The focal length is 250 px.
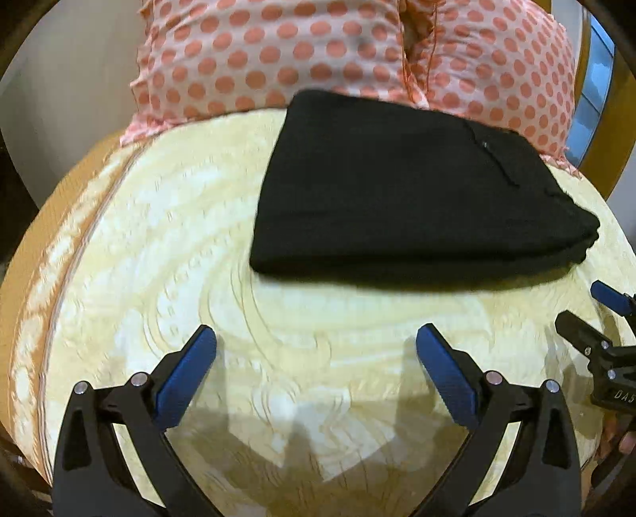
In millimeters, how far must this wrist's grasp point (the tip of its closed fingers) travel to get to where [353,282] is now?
30

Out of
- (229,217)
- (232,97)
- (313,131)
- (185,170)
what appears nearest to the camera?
(229,217)

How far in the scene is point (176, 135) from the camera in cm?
26.6

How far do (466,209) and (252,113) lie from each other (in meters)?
0.296

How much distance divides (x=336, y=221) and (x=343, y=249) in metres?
0.018

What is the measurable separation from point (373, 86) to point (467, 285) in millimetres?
302

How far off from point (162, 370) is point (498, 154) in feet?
1.043

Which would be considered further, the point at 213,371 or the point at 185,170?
the point at 185,170

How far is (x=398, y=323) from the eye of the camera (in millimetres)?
119

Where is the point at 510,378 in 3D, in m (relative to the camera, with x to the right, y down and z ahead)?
(0.110, 0.067, 0.095)

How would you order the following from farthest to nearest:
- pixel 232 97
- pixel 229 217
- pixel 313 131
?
1. pixel 232 97
2. pixel 313 131
3. pixel 229 217

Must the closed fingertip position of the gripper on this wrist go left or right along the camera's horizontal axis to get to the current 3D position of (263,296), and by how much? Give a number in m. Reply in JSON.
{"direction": "left", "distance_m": 0.029}

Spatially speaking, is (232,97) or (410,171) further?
(232,97)

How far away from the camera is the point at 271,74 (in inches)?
10.06

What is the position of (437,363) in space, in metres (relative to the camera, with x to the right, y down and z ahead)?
(0.049, 0.042, 0.085)

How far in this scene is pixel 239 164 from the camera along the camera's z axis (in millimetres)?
204

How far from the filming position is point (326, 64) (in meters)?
0.251

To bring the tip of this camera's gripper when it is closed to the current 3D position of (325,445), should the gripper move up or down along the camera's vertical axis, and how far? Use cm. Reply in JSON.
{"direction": "down", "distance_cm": 4.6}

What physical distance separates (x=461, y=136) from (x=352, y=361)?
0.810 ft

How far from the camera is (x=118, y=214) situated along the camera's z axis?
0.561 ft

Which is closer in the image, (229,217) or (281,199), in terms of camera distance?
(281,199)

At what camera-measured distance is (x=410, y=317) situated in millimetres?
121

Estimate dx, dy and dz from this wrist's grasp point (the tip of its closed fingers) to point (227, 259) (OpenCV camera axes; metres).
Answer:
(-0.054, -0.035, 0.010)

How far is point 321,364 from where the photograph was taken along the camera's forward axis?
10.7 centimetres

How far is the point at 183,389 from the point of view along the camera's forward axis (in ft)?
0.237

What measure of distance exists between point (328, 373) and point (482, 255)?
0.346 ft

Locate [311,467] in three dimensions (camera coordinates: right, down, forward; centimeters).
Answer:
(-0.3, 9.0, 7.8)
